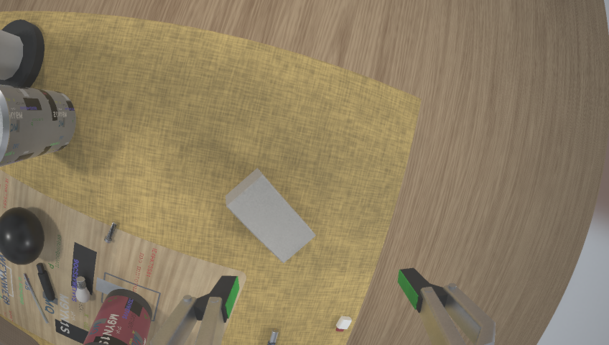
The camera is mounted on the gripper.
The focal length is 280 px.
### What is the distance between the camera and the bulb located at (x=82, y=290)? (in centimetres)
It's about 24.3cm away.

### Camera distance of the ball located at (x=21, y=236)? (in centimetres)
Approximately 17.8cm.

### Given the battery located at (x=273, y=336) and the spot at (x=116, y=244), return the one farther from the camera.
Looks like the battery located at (x=273, y=336).

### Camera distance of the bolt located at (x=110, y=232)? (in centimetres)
That's 25.3cm.

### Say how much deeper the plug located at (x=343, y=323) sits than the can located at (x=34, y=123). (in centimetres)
Close to 21.4cm.

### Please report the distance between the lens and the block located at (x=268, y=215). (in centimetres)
The camera is 26.8cm from the block located at (x=268, y=215).

